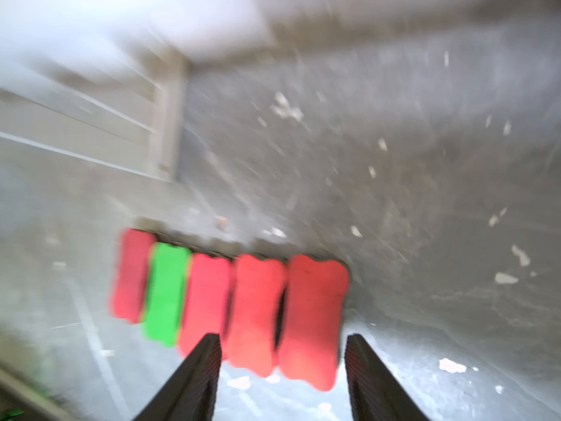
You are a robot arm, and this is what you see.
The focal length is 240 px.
Tell me the along-axis distance from the gripper's tips to the red eraser at (317,279). Report lengths in cm. Roughly is fine.
5 cm
Please check if the fingers are aligned to the red eraser at (317,279) within 1 cm. (Y/N)
N
